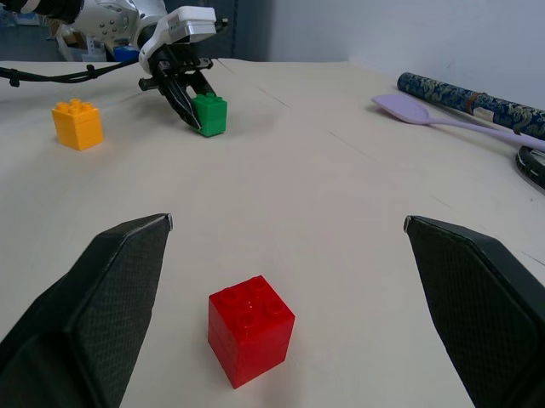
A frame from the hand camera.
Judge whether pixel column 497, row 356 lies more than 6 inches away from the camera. no
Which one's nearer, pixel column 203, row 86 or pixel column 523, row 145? pixel column 203, row 86
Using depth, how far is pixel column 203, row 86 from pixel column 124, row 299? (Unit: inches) 15.1 inches
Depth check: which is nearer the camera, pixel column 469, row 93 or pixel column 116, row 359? pixel column 116, row 359
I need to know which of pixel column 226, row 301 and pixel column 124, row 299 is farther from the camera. pixel column 226, row 301
